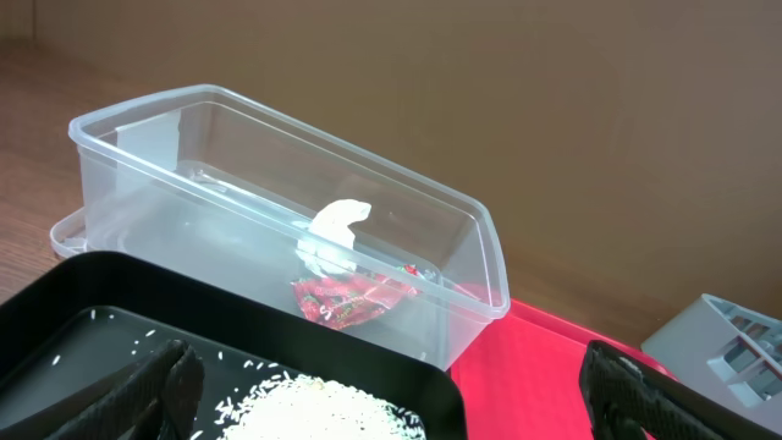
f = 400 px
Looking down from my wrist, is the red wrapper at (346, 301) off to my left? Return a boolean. true
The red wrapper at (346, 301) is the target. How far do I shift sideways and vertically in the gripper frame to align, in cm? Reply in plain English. To line the gripper up with the red wrapper at (346, 301) in its own frame, it should move 3 cm left and 10 cm down.
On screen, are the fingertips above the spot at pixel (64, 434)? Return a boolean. True.
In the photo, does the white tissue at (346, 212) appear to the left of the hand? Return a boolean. true
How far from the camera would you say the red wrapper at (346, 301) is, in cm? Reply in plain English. From the lens, the red wrapper at (346, 301) is about 28 cm away.
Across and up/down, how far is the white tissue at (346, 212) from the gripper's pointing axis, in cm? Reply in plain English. To line the gripper up with the white tissue at (346, 212) in its own frame, it should move 4 cm left and 9 cm down.
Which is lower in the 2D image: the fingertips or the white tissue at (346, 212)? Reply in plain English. In the 2D image, the fingertips appear lower than the white tissue at (346, 212).
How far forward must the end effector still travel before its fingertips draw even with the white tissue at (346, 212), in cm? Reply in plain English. For the fingertips to be even with the white tissue at (346, 212), the arm must advance 27 cm.
